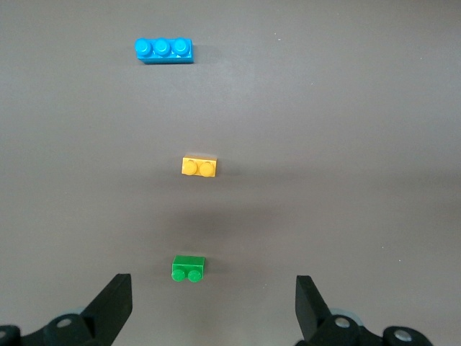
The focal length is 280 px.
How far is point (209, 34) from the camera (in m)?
0.51
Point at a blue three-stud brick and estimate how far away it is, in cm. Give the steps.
Position in the image: (153, 50)
Edge pixels: (135, 50), (192, 50)
Span in the image = 192 − 135 = 57 px
Real span ≈ 9.5 cm
Depth = focal length × real span ÷ span in the image = 280 × 9.5 ÷ 57 = 46.7 cm
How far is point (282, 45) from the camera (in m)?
0.52
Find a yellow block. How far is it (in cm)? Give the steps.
Position in the image: (200, 166)
Edge pixels: (182, 164), (215, 168)
Span in the image = √((215 − 182)² + (168 − 164)²) = 33 px
Real span ≈ 6.1 cm
Depth = focal length × real span ÷ span in the image = 280 × 6.1 ÷ 33 = 51.8 cm
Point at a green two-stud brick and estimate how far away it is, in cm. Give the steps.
Position in the image: (189, 267)
Edge pixels: (172, 268), (203, 270)
Span in the image = √((203 − 172)² + (270 − 268)²) = 31 px
Real span ≈ 6.2 cm
Depth = focal length × real span ÷ span in the image = 280 × 6.2 ÷ 31 = 56.0 cm
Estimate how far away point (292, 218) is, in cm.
58.6
